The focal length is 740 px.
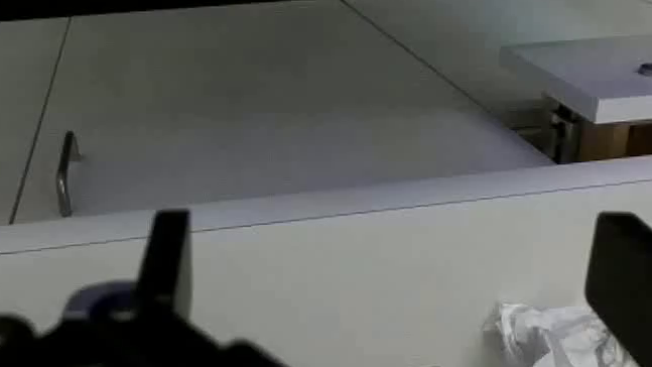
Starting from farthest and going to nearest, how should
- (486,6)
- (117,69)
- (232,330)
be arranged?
(486,6) → (117,69) → (232,330)

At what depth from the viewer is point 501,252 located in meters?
0.54

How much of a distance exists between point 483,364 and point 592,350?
77mm

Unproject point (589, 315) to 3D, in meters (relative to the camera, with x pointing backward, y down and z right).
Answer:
(-0.553, 0.093, 0.185)

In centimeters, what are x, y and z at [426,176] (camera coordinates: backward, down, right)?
(-62.7, -0.6, 8.2)

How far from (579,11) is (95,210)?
0.85m

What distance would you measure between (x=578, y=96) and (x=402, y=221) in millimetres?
221

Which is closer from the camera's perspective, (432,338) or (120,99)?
(432,338)

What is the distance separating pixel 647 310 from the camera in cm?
14.6

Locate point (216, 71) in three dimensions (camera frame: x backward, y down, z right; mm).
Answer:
(-909, -140, -138)

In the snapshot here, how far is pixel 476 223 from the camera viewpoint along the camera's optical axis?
52.3 centimetres

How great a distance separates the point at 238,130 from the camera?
71.6 centimetres

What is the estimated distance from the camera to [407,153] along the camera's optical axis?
665 mm

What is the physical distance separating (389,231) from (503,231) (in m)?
0.08

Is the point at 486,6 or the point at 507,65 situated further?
the point at 486,6

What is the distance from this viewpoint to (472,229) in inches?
20.64

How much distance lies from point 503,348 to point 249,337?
186 millimetres

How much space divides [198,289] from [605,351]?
0.915ft

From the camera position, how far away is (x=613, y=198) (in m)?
0.54

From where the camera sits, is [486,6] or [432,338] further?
[486,6]

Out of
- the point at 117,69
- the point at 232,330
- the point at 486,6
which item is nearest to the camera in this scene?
the point at 232,330

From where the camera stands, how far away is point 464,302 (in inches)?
21.41

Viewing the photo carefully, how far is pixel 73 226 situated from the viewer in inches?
18.64
